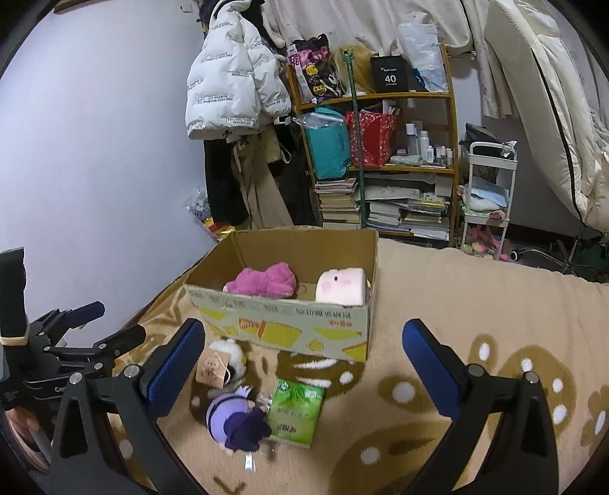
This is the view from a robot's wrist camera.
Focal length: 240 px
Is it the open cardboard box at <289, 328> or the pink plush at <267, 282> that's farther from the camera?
The pink plush

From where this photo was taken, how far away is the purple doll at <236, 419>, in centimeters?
Approximately 18.2 cm

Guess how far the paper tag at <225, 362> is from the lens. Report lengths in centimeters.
Approximately 26.7 cm

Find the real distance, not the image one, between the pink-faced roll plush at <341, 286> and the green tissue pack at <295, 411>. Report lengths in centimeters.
Approximately 14.6 cm

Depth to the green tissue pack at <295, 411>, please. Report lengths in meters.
Approximately 0.208 m

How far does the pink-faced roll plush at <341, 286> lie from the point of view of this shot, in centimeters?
Approximately 24.3 cm

